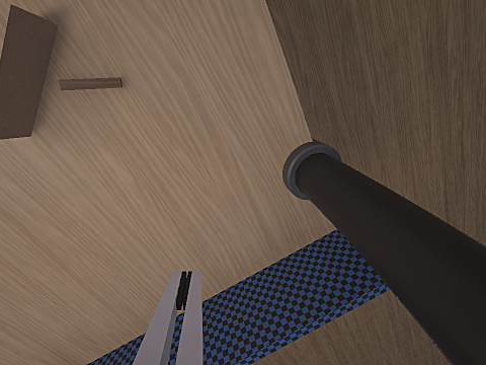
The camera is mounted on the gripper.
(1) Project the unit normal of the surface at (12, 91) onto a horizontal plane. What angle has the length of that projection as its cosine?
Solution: 20°.
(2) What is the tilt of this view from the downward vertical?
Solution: 28°.
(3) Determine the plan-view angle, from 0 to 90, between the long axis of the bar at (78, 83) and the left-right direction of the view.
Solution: 1°.
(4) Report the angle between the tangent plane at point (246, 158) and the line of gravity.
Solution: 90°.
